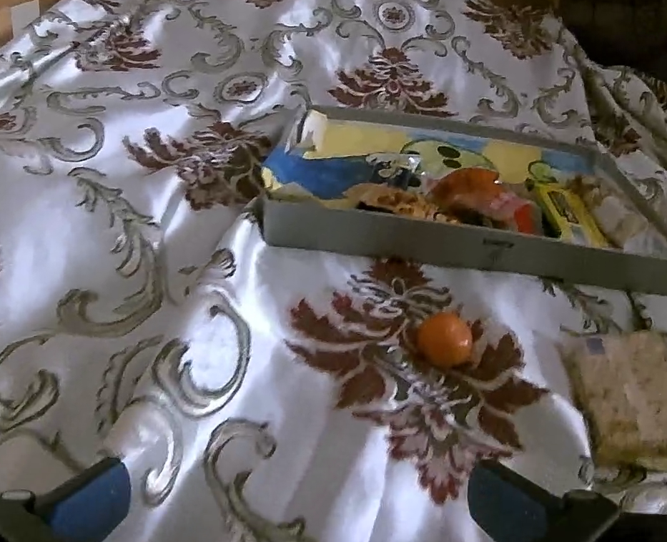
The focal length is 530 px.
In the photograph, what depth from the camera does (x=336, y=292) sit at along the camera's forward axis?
341mm

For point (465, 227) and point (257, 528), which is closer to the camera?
point (257, 528)

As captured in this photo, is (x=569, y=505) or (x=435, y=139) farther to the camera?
(x=435, y=139)

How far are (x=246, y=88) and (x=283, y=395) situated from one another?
460 mm

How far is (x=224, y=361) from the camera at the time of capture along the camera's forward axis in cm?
23.9

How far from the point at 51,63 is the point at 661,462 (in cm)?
65.8

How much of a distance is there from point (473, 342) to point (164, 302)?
19.3 cm

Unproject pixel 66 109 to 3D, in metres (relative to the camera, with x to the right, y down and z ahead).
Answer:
(-0.233, -0.150, 0.415)

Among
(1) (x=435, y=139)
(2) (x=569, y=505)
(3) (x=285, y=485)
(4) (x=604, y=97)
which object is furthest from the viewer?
(4) (x=604, y=97)

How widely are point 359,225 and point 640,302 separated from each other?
0.763ft

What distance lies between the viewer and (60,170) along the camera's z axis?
0.346 m

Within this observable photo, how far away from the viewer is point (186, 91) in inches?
23.18

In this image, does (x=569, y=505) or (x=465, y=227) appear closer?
(x=569, y=505)

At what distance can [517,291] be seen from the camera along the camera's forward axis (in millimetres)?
372

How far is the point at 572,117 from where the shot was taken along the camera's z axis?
67.6 centimetres

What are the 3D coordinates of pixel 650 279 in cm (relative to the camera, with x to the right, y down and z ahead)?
(25.8, 0.0, 37.8)

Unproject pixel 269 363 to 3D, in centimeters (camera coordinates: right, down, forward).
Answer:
(-3.2, 4.6, 26.1)

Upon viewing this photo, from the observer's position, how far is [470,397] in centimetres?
29.4

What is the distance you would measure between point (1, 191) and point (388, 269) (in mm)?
270

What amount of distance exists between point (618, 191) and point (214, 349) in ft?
1.536

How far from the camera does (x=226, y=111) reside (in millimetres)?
569

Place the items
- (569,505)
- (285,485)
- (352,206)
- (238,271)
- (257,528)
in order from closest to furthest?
(569,505) → (257,528) → (285,485) → (238,271) → (352,206)

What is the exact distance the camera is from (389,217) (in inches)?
14.38
